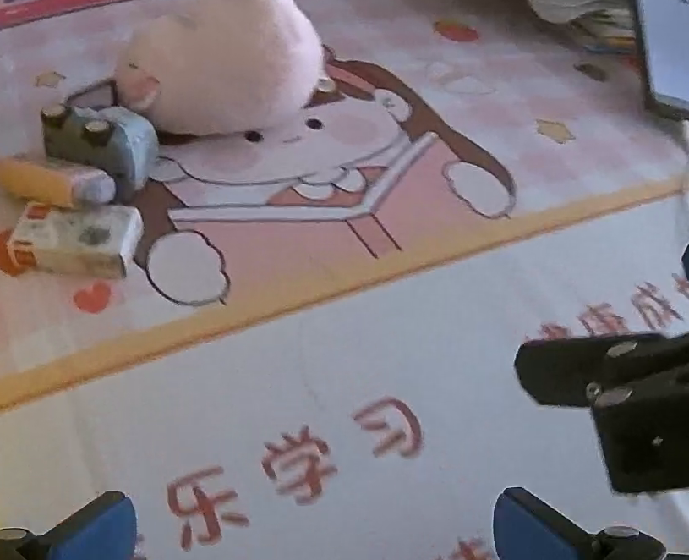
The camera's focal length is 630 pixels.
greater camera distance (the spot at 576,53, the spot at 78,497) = the spot at 576,53
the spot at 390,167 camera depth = 33.8 centimeters
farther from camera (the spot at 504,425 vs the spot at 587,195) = the spot at 587,195
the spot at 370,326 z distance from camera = 26.3 centimeters
